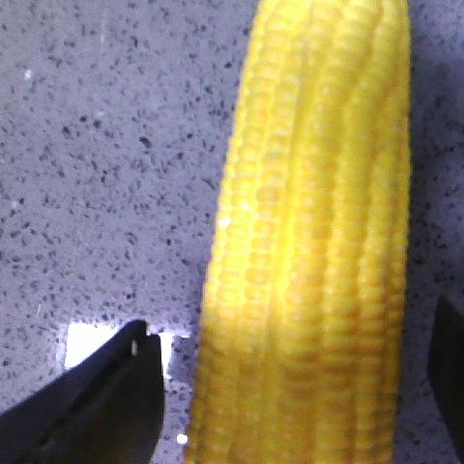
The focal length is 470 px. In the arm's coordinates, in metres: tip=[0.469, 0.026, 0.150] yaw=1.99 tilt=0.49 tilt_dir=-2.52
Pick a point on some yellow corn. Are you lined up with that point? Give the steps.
Yellow corn: at (304, 295)
Spot straight below the gripper: (296, 351)
Gap right in the image ≈ 0.004 m
Gap up in the image ≈ 0.015 m
Image right, in the arm's axes = (cos(yaw), sin(yaw)) = (cos(1.99), sin(1.99)) = (-0.407, 0.913)
Image up, in the arm's axes = (-sin(yaw), cos(yaw)) = (-0.913, -0.407)
Move = gap right · image right + gap up · image up = 0.004 · (-0.407, 0.913) + 0.015 · (-0.913, -0.407) = (-0.015, -0.002) m
Target = tip + move = (0.469, 0.026) + (-0.015, -0.002) = (0.454, 0.024) m
Length of the move = √((-0.015)² + (-0.002)²) = 0.015 m
Lined up (within 0.02 m)? 0.015 < 0.02, so yes
